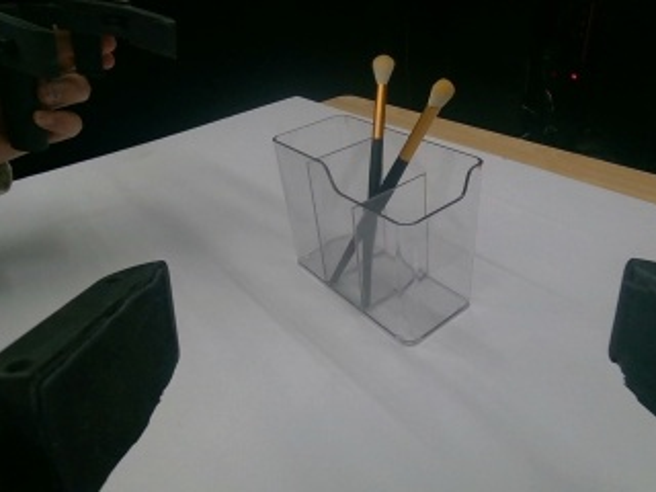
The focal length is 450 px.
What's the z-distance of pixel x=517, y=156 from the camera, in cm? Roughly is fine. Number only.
50
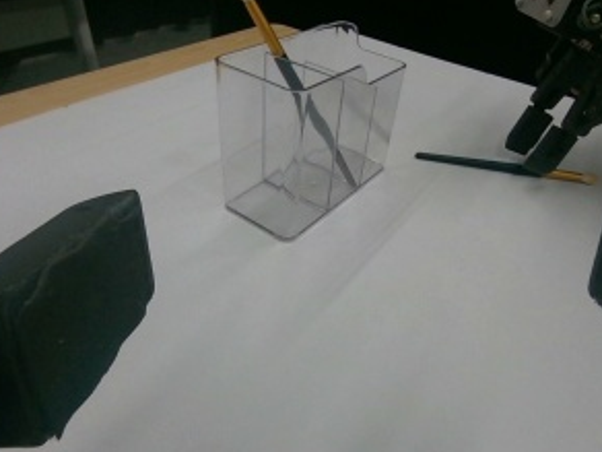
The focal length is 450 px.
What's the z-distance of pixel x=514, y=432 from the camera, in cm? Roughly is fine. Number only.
20
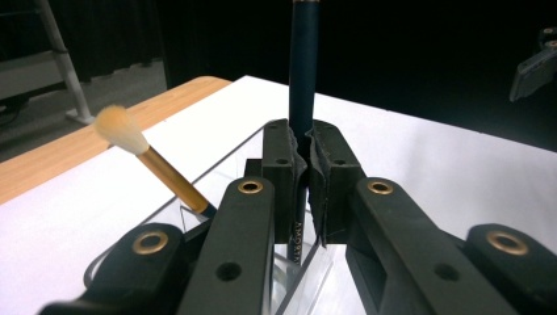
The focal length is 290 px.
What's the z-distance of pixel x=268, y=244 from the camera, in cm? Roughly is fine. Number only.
6
